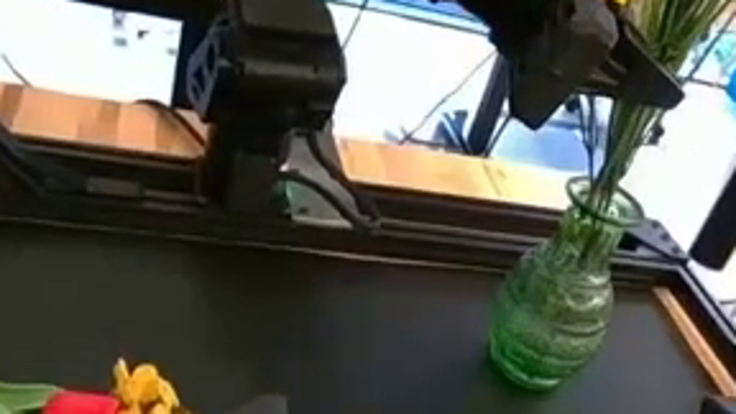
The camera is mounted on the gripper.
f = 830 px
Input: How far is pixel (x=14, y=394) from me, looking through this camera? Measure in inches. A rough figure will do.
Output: 16 inches
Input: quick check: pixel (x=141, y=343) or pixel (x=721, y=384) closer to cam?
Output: pixel (x=141, y=343)
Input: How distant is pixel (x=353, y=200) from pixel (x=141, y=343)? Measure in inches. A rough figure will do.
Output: 8 inches
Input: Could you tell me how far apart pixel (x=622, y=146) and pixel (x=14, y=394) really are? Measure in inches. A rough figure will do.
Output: 13 inches
